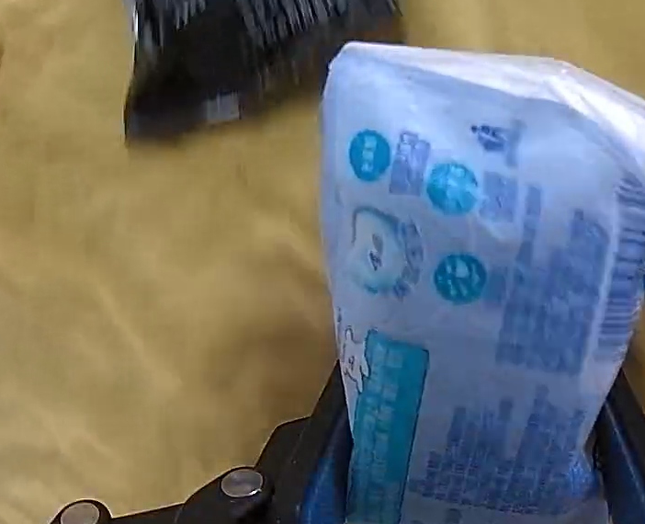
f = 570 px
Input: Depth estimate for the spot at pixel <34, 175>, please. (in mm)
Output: Its depth is about 169 millimetres.
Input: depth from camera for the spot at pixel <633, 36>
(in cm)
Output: Its depth is about 9.8 centimetres.
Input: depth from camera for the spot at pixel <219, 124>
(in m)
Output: 0.139 metres, roughly.
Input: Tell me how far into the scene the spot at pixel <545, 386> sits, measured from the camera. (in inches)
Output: Roughly 3.2 inches.
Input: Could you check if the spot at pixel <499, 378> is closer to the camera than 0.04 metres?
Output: No
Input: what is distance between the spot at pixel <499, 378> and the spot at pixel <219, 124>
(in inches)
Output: Looks like 3.7 inches.
